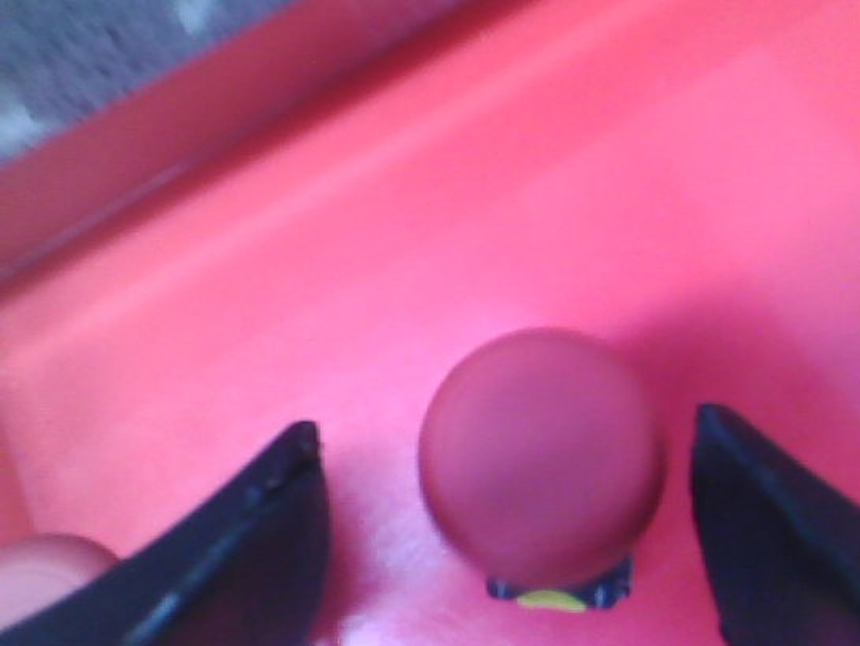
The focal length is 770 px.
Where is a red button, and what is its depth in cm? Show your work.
Pixel: (542, 454)
Endpoints: (420, 438), (661, 495)
Span in the image = sqrt((661 - 420)^2 + (495 - 438)^2) = 248 px
Actual span: about 3.9 cm
Depth = focal length * actual span / span in the image = 770 * 3.9 / 248 = 12.1 cm
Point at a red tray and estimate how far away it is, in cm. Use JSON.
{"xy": [663, 168], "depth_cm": 21.5}
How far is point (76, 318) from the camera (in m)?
0.226
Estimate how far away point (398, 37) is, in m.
0.227
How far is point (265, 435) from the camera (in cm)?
20.7
